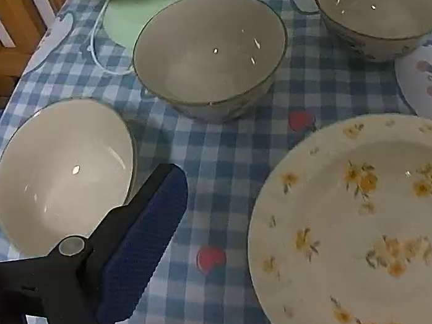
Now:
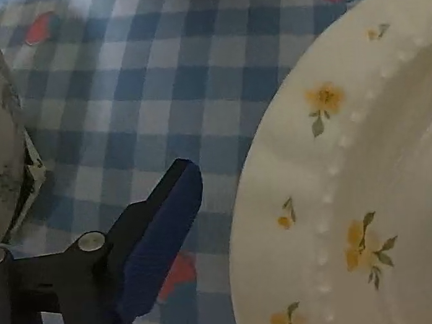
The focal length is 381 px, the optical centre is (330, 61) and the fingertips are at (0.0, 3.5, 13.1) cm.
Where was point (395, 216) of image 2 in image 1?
[320, 232]
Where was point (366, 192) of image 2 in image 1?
[306, 219]
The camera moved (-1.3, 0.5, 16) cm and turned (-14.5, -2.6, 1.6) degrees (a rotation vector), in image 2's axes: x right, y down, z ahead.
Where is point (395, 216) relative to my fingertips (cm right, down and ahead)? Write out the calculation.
In image 1: (320, 232)
Lens distortion: too large to triangulate
Estimated depth ≈ 11.3 cm
Right of the camera ≈ 2.1 cm
Down from the camera ≈ 4.9 cm
Offset = (right, down, depth) − fingertips = (2.1, 4.9, 11.3) − (0.0, 3.5, 13.1) = (2.1, 1.4, -1.8) cm
Between the fingers? maybe
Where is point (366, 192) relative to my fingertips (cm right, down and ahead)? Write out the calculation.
In image 1: (306, 219)
Lens distortion: too large to triangulate
Estimated depth ≈ 10.9 cm
Right of the camera ≈ 1.1 cm
Down from the camera ≈ 3.9 cm
Offset = (right, down, depth) − fingertips = (1.1, 3.9, 10.9) − (0.0, 3.5, 13.1) = (1.1, 0.4, -2.2) cm
Between the fingers? yes
